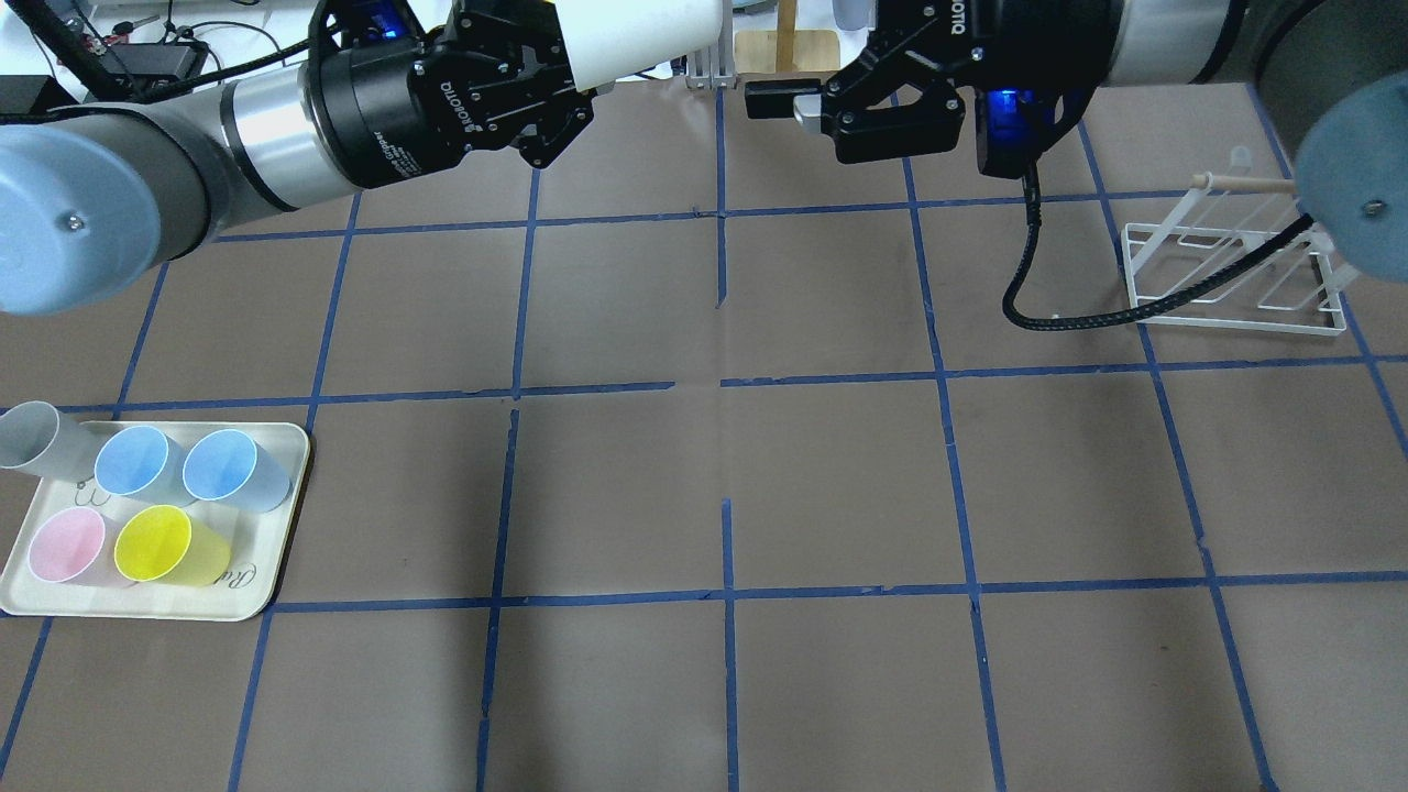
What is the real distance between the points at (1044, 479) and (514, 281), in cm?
65.6
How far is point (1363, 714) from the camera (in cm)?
71.4
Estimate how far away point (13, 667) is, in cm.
79.7
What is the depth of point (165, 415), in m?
0.905
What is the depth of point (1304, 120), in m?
0.302
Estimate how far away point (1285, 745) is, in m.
0.705
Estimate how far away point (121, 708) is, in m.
0.773
